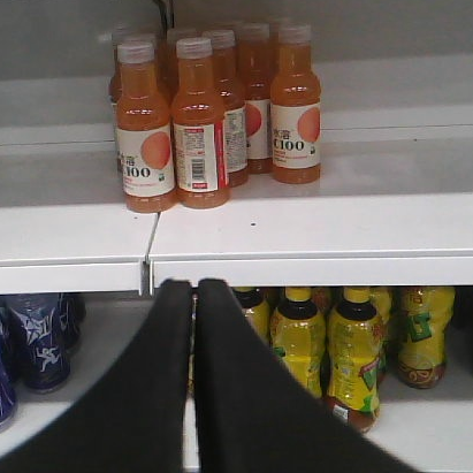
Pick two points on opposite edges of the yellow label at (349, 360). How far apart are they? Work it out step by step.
Physical size ≈ 5.4 cm
Opposite edges: (332, 360), (378, 360)
Size in pixels = 378 − 332 = 46 px
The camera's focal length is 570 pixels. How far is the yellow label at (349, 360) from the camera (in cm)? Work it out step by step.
Distance = focal length × physical size ÷ size in pixels = 570 × 5.4 ÷ 46 = 66.9 cm
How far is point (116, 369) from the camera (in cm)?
8.1
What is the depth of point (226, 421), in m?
0.068
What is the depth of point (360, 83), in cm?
84.1
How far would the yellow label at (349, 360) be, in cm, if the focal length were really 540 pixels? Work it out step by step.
Distance = focal length × physical size ÷ size in pixels = 540 × 5.4 ÷ 46 = 63.4 cm
